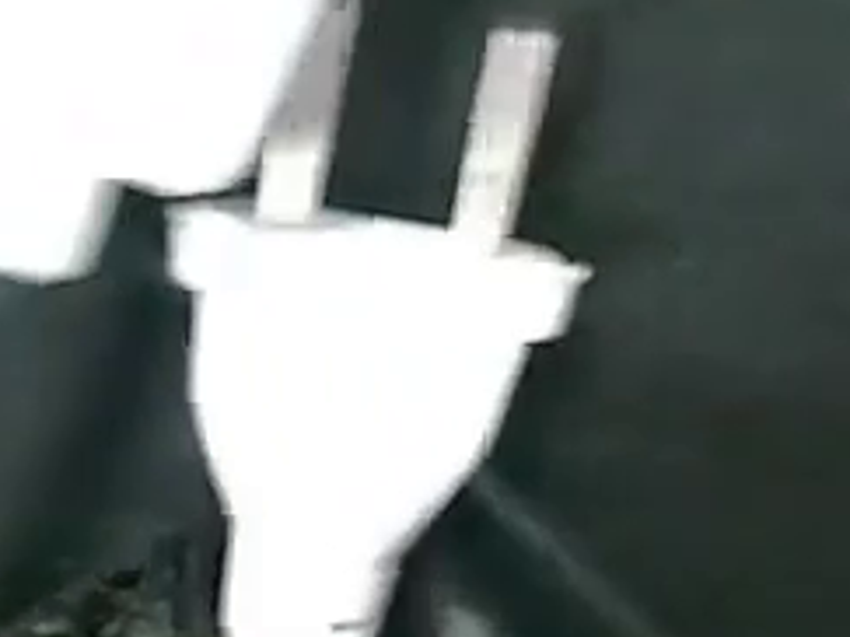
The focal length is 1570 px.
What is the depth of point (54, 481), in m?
0.107
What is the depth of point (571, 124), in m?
0.101
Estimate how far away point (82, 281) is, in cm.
10.4
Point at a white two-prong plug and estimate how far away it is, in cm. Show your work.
Location: (362, 341)
Endpoints: (193, 396), (523, 360)
Apparent size = sqrt((523 - 193)^2 + (396 - 360)^2) = 332 px
True size: about 2.1 cm
Distance = focal length * true size / apparent size = 1570 * 2.1 / 332 = 9.9 cm
